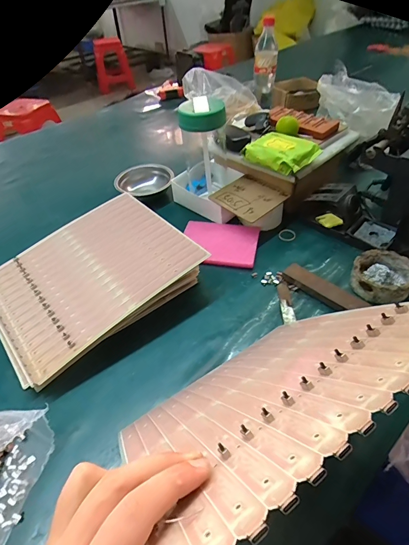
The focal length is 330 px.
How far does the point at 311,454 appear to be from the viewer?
0.520ft

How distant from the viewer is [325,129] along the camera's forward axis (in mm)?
731

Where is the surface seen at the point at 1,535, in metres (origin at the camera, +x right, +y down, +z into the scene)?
(-0.196, 0.254, 0.323)

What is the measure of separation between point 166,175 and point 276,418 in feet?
2.251

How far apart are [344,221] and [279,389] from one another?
0.455 meters

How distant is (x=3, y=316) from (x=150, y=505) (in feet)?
1.413

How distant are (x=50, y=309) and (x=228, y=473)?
38.4 centimetres

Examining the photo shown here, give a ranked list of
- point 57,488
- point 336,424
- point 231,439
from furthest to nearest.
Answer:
1. point 57,488
2. point 231,439
3. point 336,424

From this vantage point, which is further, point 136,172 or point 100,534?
point 136,172

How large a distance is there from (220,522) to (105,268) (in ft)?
1.339

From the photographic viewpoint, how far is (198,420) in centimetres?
27.1

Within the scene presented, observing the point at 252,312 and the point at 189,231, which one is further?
the point at 189,231

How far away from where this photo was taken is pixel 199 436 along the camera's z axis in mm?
241

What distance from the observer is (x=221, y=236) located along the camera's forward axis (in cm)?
63.2

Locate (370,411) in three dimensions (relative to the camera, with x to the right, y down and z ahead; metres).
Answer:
(0.083, 0.069, 0.166)

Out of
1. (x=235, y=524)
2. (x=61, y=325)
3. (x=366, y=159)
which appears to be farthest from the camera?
(x=366, y=159)

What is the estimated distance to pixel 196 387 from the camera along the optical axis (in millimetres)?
385

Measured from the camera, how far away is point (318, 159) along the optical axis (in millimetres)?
638

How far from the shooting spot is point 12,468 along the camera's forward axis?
365 millimetres

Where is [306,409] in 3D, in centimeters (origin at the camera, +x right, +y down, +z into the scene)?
(6.0, 8.1, 19.8)

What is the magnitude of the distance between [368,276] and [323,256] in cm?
10.4

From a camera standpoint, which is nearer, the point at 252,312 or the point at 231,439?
the point at 231,439

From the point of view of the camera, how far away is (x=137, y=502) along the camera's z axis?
0.158 meters
